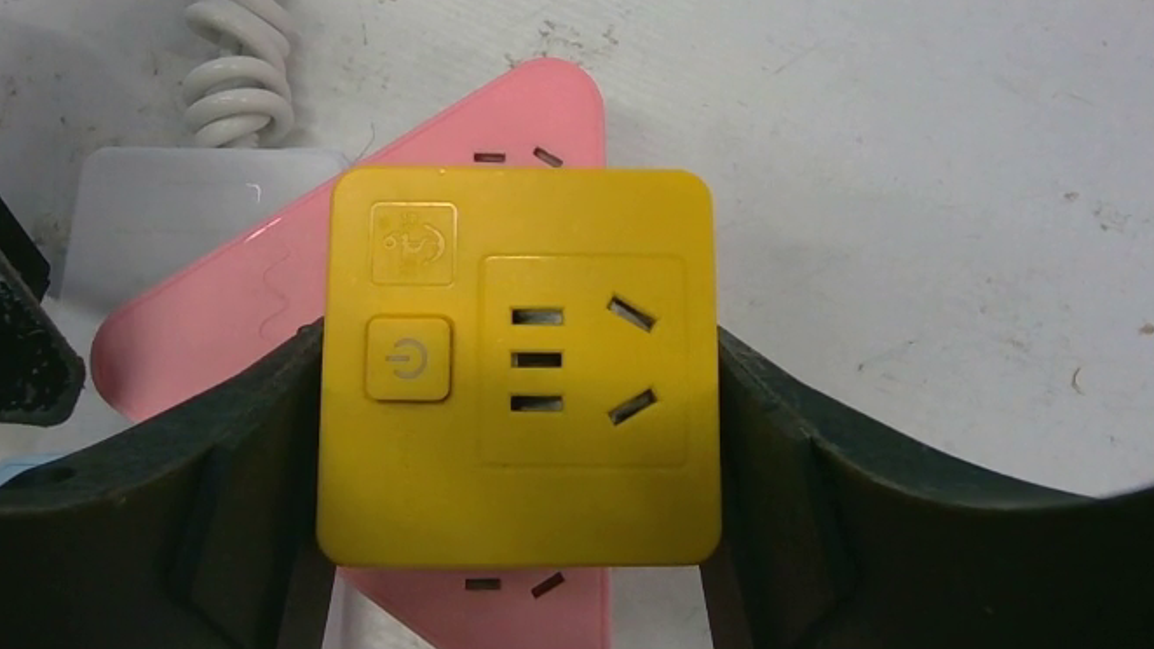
> If the wrist rolled 180 degrees so the camera is upside down, would the yellow square plug at (520,430) show up to the right or left of the pink adapter at (208,321)?
Left
> If a depth map placed the pink adapter at (208,321) at the distance where the yellow square plug at (520,430) really is, would the mapped distance for the pink adapter at (208,321) be too low or too high?
Too low
> Which side of the photo is the pink adapter at (208,321) on, right or left?
Left
> Towing the pink adapter at (208,321) and the yellow square plug at (520,430) away from the lens together, is the yellow square plug at (520,430) the trailing one?
Yes
